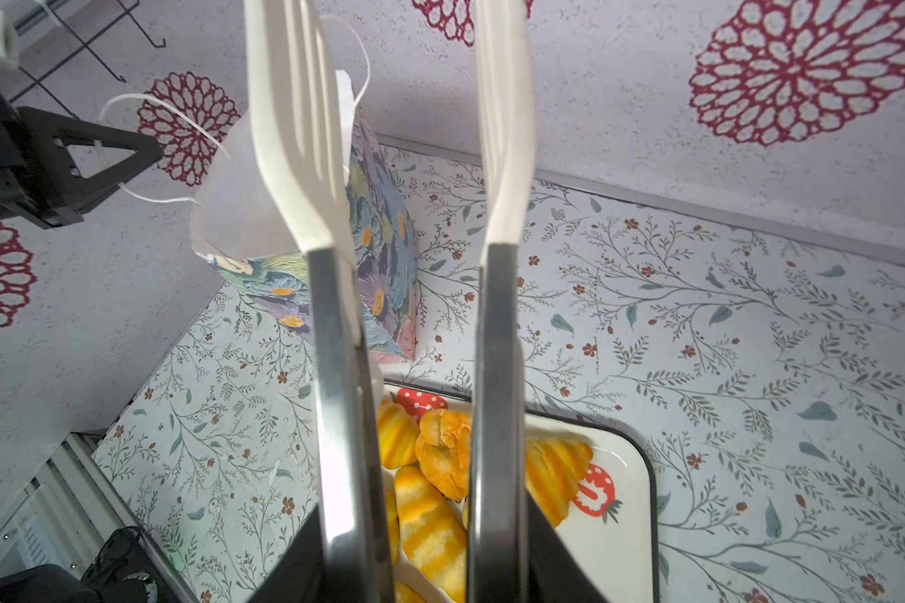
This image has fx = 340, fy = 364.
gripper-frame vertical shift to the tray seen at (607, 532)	10.6 in down
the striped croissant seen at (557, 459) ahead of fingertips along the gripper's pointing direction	6.9 in
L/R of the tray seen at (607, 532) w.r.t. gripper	Right
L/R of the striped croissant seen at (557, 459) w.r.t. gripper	Right
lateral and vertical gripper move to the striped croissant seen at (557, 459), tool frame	5.4 in right, 8.4 in down
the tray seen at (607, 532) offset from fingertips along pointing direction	5.5 in
